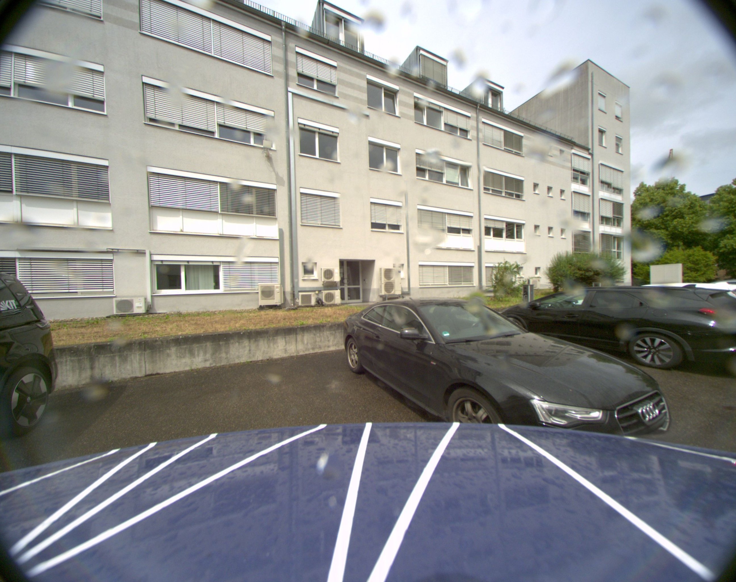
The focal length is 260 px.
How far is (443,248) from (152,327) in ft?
43.9

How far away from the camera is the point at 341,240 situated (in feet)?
39.6

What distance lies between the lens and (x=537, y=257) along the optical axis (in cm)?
1866

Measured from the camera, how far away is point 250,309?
34.0 ft

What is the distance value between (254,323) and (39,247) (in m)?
7.06

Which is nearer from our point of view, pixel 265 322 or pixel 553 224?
pixel 265 322

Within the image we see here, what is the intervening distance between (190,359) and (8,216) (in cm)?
847

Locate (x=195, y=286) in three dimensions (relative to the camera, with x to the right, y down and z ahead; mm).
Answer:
(-6639, -282, 9867)

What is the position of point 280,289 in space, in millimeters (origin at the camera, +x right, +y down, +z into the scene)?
(-3608, -164, 10511)

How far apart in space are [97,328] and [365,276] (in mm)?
10174

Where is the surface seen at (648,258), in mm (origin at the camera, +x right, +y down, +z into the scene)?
(22517, -2865, 20830)

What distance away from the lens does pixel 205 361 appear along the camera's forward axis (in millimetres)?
5055

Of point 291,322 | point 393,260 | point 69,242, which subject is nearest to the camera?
point 291,322

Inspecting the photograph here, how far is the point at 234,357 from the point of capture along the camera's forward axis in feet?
17.4

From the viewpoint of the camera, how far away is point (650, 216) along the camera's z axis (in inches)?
1160

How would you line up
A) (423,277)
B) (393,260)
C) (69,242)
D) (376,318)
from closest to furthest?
(376,318)
(69,242)
(393,260)
(423,277)

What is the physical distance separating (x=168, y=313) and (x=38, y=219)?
14.3 ft

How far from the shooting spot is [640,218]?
30.4 meters

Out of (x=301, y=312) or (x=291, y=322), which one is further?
(x=301, y=312)

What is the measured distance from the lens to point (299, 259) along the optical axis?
1117cm

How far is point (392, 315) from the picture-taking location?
3796 millimetres

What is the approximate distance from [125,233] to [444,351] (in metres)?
11.0
